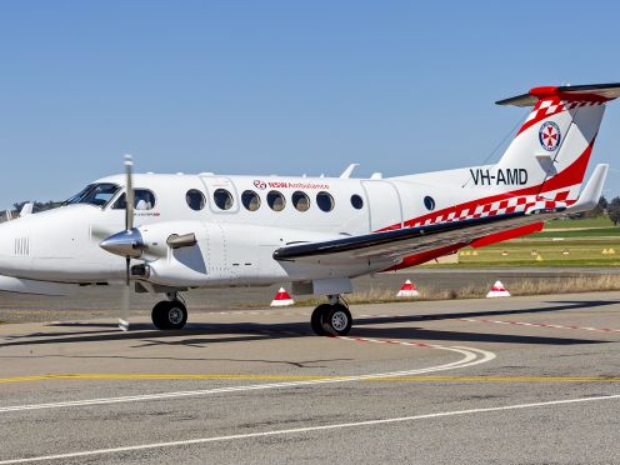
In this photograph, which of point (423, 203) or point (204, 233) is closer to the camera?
point (204, 233)

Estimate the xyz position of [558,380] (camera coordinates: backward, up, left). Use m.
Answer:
(-13.32, -1.90, -3.18)

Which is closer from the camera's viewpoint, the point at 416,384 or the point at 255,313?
the point at 416,384

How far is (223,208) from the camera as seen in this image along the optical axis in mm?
20941

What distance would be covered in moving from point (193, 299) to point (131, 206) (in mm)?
14783

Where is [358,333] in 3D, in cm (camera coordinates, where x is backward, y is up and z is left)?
(-2159, -208, -100)

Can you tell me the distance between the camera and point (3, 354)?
703 inches

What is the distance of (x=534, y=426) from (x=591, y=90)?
16342 mm

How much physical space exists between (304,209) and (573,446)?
44.3 feet

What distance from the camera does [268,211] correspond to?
2139cm

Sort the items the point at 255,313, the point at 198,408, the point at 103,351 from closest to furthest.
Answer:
the point at 198,408
the point at 103,351
the point at 255,313

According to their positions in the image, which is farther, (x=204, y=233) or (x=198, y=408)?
(x=204, y=233)

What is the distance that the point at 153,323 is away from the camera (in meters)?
23.7

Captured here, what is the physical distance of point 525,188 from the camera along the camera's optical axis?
25.1 m

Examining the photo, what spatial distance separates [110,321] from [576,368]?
46.0ft

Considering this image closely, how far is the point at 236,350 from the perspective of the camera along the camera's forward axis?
1811cm

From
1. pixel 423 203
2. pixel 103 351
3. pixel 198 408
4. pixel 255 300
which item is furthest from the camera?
pixel 255 300

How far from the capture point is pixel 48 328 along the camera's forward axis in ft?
78.4

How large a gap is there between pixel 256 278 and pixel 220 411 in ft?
30.1

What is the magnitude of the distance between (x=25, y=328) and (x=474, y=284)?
2159 cm

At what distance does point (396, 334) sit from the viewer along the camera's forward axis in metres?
21.0

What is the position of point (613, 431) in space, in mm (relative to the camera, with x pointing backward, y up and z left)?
(-9594, -1842, -2801)

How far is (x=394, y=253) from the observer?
21.3 meters
